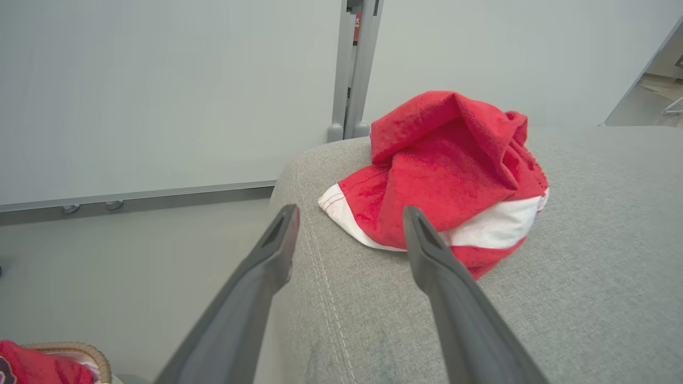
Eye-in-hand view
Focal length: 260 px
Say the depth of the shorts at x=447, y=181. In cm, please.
It's roughly 19.3 centimetres from the lens.
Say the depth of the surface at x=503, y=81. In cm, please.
It's roughly 68.9 centimetres from the lens.
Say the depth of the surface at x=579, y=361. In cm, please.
It's roughly 15.5 centimetres from the lens.
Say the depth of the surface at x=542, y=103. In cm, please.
It's roughly 77.8 centimetres from the lens.
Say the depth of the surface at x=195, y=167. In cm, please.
It's roughly 61.2 centimetres from the lens.
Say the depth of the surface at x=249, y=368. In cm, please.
It's roughly 6.4 centimetres from the lens.
